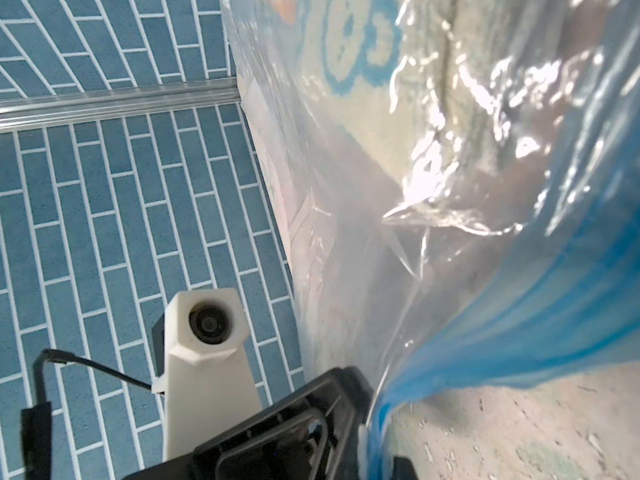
camera depth of the point at (167, 178): 29.1 inches.
distance camera to the point at (265, 323): 27.4 inches.
camera proximity the point at (206, 447) vs the point at (88, 289): The point at (206, 447).
distance between the point at (170, 11) and the point at (217, 443): 25.6 inches.
more distant of the point at (170, 11) / the point at (217, 443): The point at (170, 11).
